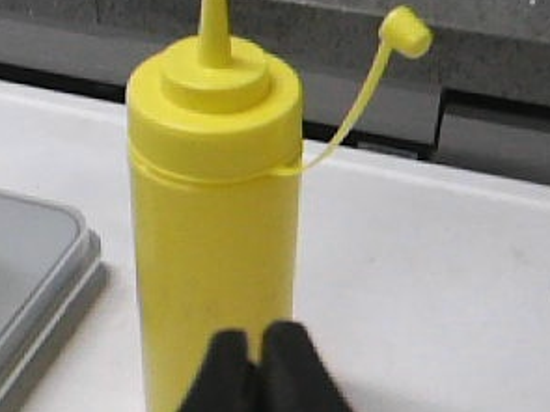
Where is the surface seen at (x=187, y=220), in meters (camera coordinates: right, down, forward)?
(-0.031, 0.005, 0.322)

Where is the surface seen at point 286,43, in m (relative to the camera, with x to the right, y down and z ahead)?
(0.007, -0.098, 0.552)

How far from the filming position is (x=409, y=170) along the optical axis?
56.8cm

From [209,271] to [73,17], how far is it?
308 mm

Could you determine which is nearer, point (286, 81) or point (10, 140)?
point (286, 81)

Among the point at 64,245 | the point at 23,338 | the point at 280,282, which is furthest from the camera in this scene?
the point at 64,245

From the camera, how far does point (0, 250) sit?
430 mm

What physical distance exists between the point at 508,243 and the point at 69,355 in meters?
0.245

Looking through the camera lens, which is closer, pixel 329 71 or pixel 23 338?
pixel 23 338

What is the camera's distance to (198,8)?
1.823 ft

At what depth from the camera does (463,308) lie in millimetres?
471

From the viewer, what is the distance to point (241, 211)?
31.9 centimetres

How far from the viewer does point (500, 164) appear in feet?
1.864

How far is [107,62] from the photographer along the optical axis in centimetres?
60.9

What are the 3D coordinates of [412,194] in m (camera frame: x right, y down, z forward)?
(0.082, -0.007, 0.547)

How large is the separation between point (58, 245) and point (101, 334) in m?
0.047

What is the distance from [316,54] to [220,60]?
252mm

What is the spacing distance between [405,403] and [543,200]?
0.185 metres

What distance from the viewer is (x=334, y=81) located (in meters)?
0.569

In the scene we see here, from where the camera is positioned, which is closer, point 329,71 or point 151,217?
point 151,217

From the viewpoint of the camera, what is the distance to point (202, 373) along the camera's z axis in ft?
0.330

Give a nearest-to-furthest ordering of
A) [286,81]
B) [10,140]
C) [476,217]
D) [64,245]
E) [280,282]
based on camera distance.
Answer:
[286,81]
[280,282]
[64,245]
[476,217]
[10,140]

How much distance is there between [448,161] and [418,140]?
0.89 inches
